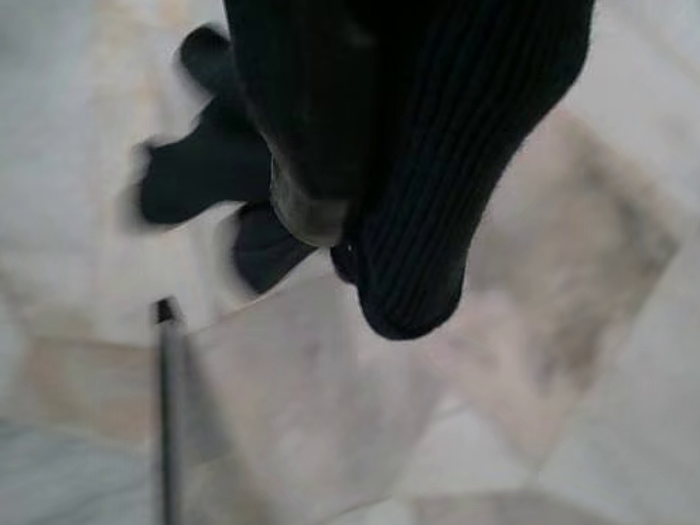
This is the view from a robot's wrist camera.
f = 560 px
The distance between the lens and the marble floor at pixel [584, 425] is 70.0cm.
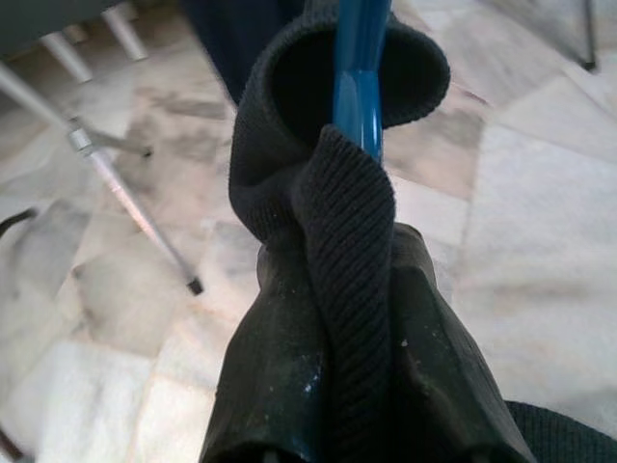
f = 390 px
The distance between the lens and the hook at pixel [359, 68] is 7.6cm.
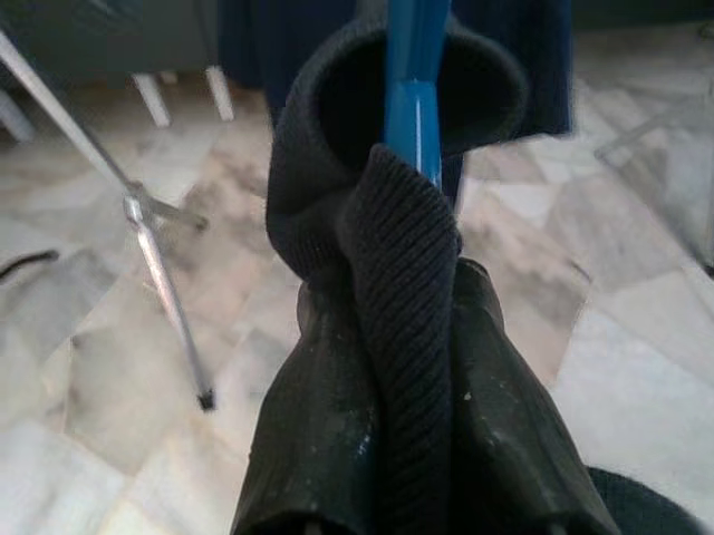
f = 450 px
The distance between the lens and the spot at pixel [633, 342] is 83.3cm.
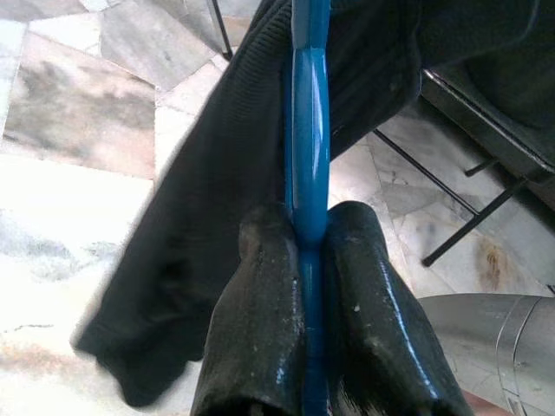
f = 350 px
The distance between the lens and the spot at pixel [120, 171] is 76.0cm.
